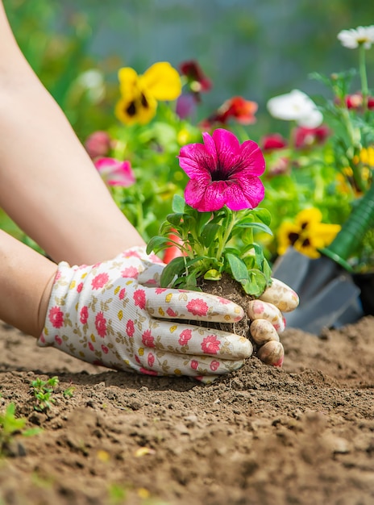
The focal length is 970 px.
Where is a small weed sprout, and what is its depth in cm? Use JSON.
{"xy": [43, 393], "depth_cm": 81.6}
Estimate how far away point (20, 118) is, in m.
0.97
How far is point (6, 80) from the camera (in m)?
0.98
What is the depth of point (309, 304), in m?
1.15
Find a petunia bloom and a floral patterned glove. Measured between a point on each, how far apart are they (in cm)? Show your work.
Petunia bloom: pixel (222, 173), depth ≈ 82.2 cm
Floral patterned glove: pixel (139, 320), depth ≈ 85.0 cm
Difference across the image ≈ 14.6 cm
Depth difference = 85.0 - 82.2 = 2.8 cm
Straight-line distance = sqrt(difference across the image^2 + depth difference^2) = sqrt(14.6^2 + 2.8^2) = 14.9 cm
